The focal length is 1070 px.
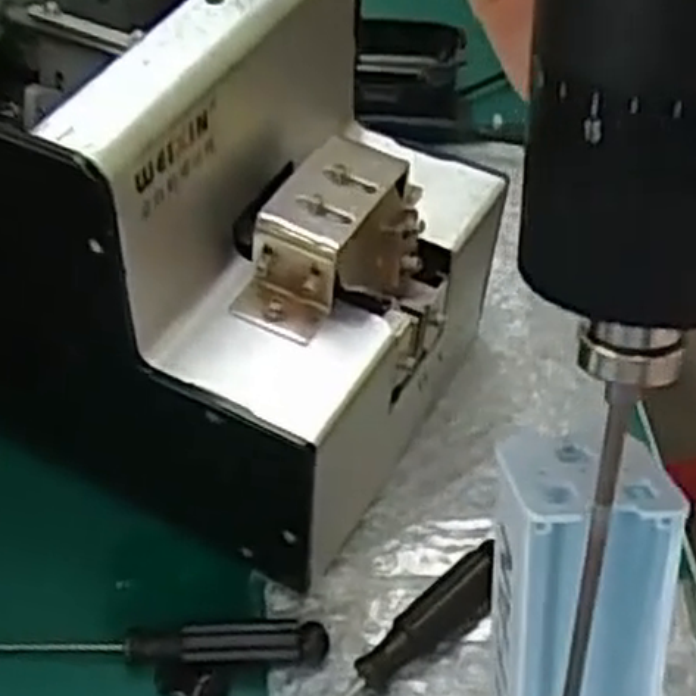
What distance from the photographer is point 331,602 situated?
1.072 feet

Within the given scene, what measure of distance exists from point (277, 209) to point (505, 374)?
0.118 meters

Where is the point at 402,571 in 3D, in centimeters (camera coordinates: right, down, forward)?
(1.7, 6.9, 33.3)

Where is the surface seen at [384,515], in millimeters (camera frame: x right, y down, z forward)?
(12, 54, 345)

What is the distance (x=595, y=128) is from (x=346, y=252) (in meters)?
0.164

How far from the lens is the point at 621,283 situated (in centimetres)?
13.7

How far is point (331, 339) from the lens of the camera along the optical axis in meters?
0.297

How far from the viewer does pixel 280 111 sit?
352 millimetres

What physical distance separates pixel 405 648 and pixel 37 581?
118 mm

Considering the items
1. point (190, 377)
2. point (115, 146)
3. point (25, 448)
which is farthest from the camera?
point (25, 448)

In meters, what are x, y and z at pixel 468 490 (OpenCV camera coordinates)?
(0.039, 0.047, 0.354)

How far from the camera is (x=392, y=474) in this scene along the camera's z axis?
35.7cm

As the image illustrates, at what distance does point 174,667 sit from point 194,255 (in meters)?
0.120

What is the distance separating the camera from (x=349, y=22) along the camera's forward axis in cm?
33.0

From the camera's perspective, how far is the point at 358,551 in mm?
338

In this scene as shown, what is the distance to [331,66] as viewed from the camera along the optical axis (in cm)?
34.2

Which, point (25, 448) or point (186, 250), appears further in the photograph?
point (25, 448)

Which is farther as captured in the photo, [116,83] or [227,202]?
[227,202]

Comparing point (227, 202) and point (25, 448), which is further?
point (25, 448)

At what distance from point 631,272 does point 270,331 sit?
17.0 centimetres

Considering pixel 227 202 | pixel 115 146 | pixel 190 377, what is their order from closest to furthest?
pixel 115 146
pixel 190 377
pixel 227 202

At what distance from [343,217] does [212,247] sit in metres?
0.046

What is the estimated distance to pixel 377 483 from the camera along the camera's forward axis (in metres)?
0.356
